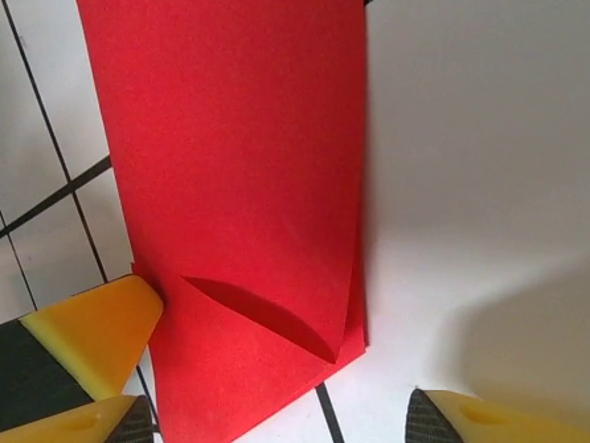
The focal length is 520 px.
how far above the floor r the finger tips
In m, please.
0.028 metres

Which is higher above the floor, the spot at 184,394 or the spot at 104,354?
the spot at 104,354

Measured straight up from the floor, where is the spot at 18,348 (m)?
0.047 metres

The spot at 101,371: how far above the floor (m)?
0.032 metres

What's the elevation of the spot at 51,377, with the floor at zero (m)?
0.043 metres

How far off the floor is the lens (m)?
0.081 metres

